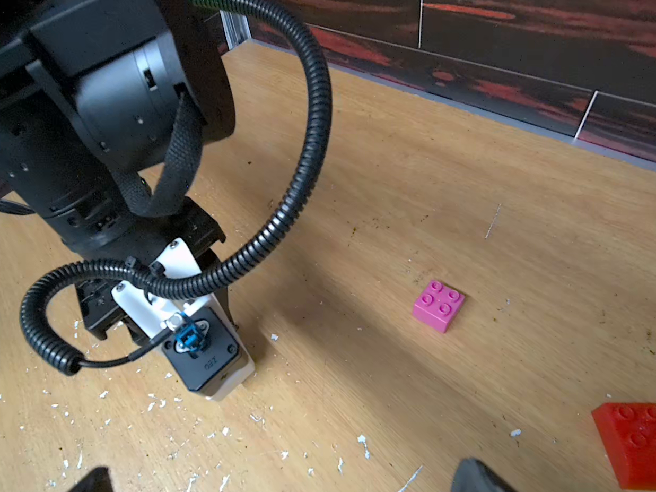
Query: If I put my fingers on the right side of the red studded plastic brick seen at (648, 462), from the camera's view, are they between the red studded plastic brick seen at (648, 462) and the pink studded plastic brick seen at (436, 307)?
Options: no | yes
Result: no
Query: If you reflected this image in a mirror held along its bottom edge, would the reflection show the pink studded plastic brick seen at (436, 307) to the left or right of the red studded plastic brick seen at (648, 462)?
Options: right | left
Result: left
